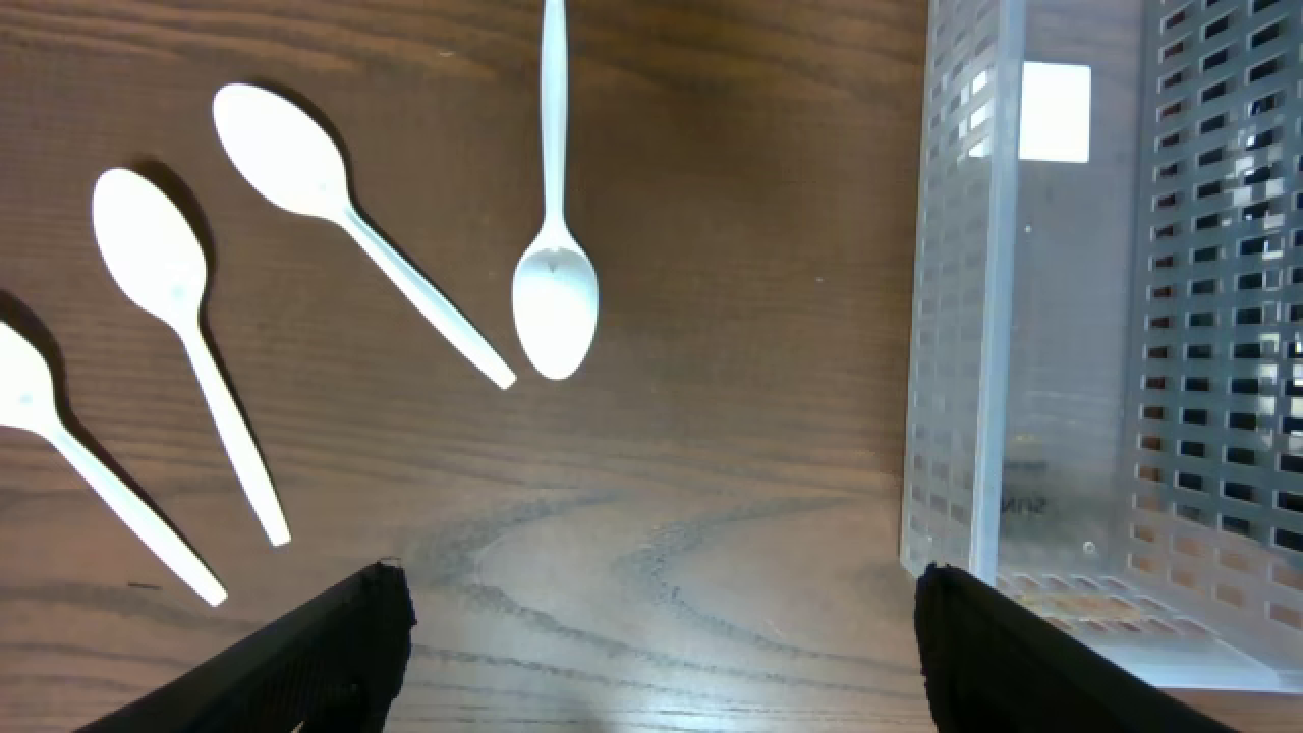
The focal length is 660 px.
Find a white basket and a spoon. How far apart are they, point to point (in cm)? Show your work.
White basket: at (1106, 455), depth ≈ 30.7 cm
Spoon: at (281, 151), depth ≈ 28.2 cm
Gap in the image plane ≈ 39.5 cm
Depth gap = 30.7 − 28.2 = 2.5 cm
Total distance = √(gap in the image plane² + depth gap²) = √(39.5² + 2.5²) = 39.6 cm
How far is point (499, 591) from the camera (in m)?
0.294
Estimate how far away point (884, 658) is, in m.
0.304
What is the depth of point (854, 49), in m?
0.300
